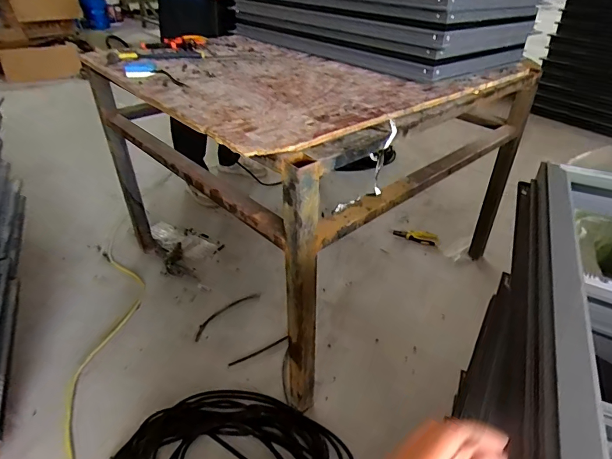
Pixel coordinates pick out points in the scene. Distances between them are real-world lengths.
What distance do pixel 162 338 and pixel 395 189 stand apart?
83.2 centimetres

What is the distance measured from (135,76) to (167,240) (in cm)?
75.3

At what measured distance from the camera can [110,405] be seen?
1.07 m

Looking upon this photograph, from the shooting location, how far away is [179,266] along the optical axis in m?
1.53

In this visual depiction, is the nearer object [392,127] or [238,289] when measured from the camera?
[392,127]

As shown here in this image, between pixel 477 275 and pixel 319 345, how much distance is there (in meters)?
0.67

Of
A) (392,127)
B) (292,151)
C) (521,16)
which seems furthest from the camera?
(521,16)

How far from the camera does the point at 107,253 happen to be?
1.58 metres

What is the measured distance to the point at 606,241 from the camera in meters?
1.38

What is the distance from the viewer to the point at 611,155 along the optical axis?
1.64 m

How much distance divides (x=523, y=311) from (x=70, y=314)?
4.187 feet

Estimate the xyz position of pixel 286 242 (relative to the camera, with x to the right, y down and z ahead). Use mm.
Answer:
(-36, 25, 786)

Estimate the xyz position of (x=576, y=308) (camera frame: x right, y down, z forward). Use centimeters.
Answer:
(30.1, 8.8, 43.6)

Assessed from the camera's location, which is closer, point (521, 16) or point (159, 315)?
point (521, 16)

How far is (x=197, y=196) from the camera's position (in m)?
1.78

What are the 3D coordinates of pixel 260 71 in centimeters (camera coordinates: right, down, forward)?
(-11.7, -41.0, 105.9)

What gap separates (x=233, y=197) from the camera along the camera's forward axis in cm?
88.9

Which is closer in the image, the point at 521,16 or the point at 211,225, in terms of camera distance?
the point at 521,16

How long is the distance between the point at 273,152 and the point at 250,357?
2.499 ft

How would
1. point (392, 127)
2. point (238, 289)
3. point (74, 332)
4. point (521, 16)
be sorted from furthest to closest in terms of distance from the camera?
point (238, 289) → point (74, 332) → point (521, 16) → point (392, 127)

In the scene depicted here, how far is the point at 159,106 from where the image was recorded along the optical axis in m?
0.85

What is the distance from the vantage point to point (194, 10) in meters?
1.50

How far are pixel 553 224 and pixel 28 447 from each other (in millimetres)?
1207
